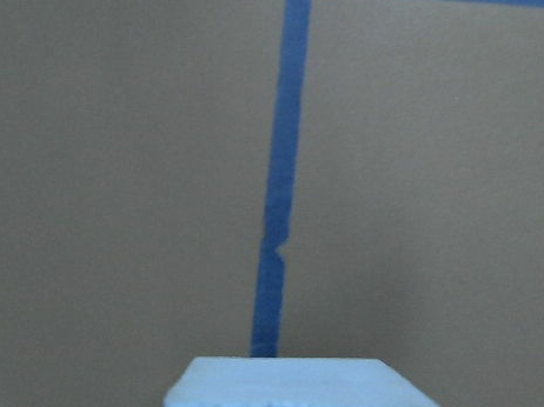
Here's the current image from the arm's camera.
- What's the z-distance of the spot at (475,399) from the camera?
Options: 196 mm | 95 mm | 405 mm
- 196 mm
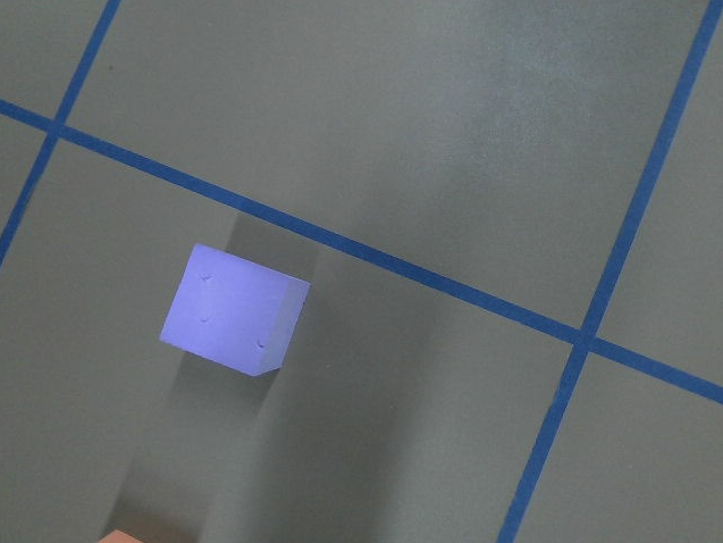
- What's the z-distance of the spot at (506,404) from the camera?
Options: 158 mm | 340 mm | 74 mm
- 340 mm
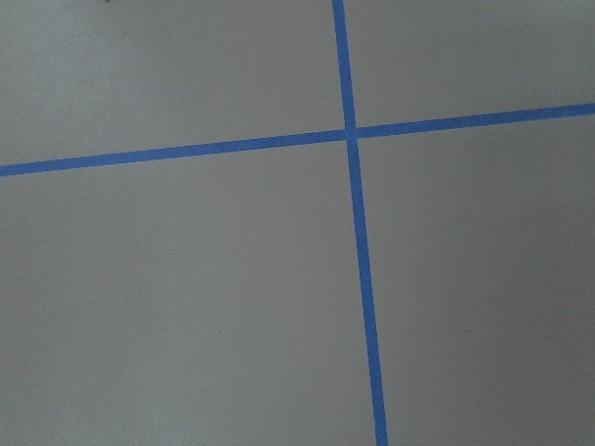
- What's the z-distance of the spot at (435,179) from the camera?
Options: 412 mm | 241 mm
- 412 mm
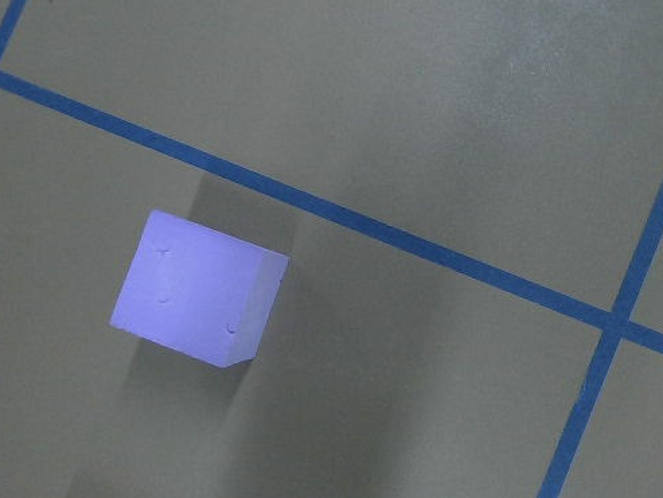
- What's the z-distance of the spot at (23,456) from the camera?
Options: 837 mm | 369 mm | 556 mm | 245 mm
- 369 mm
